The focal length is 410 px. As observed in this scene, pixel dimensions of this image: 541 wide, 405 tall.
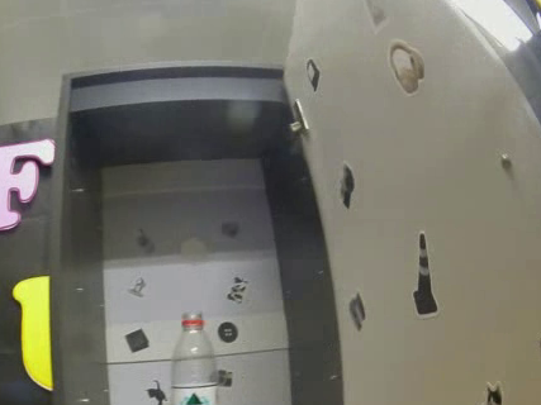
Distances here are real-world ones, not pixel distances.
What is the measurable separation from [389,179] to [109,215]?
24.21 inches

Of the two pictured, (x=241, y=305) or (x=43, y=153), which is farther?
(x=43, y=153)

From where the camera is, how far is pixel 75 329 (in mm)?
454

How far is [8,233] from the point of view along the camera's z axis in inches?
38.24

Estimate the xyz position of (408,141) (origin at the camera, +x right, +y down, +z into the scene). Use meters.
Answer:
(0.132, -0.070, 0.366)

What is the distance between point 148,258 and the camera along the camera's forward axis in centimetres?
79.7

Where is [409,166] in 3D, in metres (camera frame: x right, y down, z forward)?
(0.132, -0.044, 0.368)

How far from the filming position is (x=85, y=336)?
1.678ft

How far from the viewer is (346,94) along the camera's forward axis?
1.553 feet

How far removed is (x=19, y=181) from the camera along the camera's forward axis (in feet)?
3.526

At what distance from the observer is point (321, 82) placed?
0.535 meters

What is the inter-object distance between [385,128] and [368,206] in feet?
0.341

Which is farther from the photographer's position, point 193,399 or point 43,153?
point 43,153

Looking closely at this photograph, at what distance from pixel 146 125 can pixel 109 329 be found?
1.467 ft

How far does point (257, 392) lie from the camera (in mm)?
728

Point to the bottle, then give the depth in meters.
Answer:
(195, 392), 0.419 meters

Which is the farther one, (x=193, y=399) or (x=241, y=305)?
(x=241, y=305)

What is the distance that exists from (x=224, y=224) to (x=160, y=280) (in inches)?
8.00
